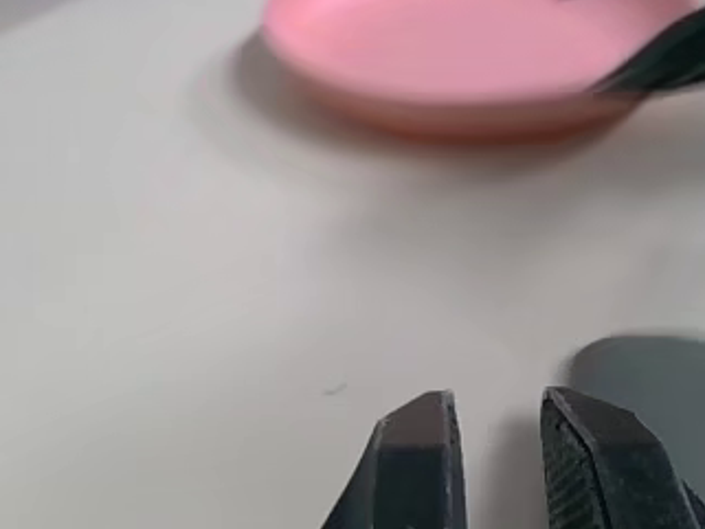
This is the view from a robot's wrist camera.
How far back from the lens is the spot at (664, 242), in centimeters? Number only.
27.8
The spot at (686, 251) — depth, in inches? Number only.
10.7
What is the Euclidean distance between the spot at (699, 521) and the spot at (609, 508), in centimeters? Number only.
0.8
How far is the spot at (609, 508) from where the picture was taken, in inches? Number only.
2.7
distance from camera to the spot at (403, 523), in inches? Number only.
2.7
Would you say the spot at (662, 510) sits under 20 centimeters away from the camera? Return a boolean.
true
